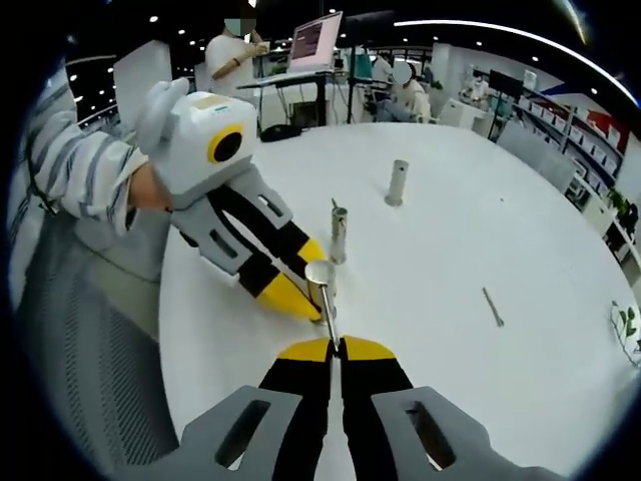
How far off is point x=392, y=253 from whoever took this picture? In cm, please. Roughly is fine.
23 centimeters
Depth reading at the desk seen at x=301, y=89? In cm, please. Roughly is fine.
156 centimeters
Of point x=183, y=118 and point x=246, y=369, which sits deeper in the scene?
Point x=246, y=369
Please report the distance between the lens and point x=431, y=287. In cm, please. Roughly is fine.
20 centimeters
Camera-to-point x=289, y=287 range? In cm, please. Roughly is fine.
14 centimeters
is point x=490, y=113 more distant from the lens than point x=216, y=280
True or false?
True
